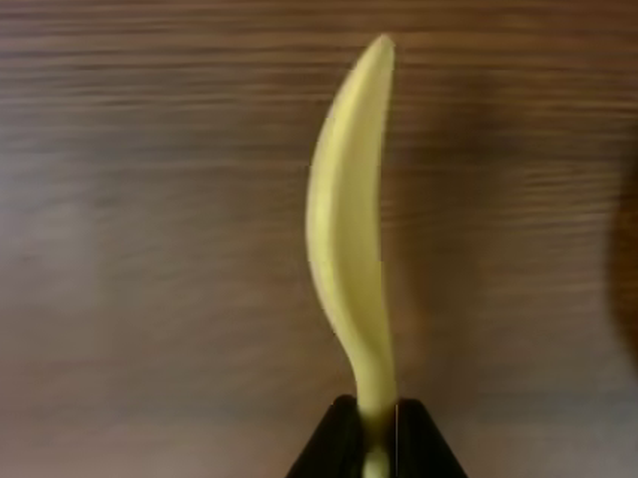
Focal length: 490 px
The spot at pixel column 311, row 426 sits 11.7 cm from the camera.
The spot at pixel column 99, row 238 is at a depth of 12.1 cm.
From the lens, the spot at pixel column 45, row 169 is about 12.1 cm away.
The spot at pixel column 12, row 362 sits 12.6 cm from the camera.
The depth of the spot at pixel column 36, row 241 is 12.3 cm.
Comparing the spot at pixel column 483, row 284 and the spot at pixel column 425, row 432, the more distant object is the spot at pixel column 483, row 284.
